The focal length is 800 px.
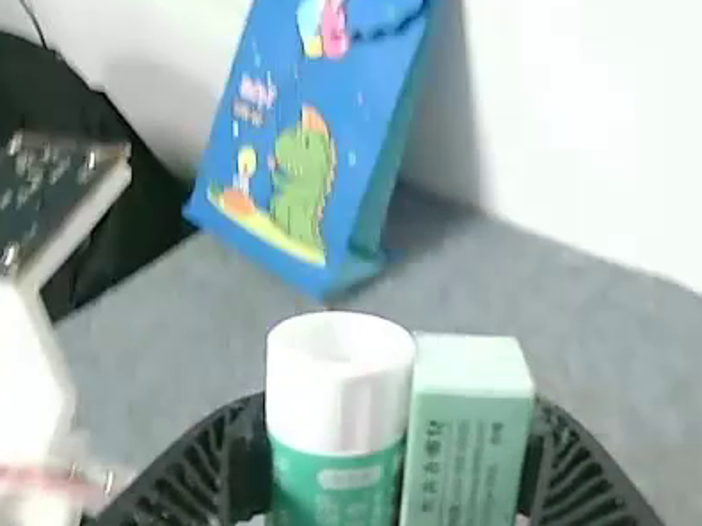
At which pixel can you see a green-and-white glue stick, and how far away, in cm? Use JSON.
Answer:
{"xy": [331, 521], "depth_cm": 11.9}

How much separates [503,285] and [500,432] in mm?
490

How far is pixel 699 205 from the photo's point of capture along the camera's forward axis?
0.517 m

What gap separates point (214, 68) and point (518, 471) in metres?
0.870

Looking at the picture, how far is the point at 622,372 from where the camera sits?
19.98 inches

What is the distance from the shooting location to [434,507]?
12.1cm

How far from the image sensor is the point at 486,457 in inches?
4.68

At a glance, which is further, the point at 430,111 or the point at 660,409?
the point at 430,111

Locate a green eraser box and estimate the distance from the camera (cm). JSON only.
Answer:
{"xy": [455, 503], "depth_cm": 12.1}

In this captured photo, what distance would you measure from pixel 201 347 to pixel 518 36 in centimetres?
32.7

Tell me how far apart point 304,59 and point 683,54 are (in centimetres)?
29.4

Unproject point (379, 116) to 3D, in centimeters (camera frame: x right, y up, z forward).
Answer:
(2.1, 10.7, 58.6)

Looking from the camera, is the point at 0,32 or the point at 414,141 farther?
the point at 0,32

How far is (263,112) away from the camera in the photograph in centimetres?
67.3

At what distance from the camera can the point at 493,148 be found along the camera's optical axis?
634 millimetres

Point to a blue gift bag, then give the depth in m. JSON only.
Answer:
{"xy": [320, 103], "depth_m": 0.627}

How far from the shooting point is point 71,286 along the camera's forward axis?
85.2 centimetres

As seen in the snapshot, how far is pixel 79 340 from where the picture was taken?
26.14 inches

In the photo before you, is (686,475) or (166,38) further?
(166,38)

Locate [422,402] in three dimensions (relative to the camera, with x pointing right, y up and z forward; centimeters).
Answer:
(1.0, -2.0, 11.7)
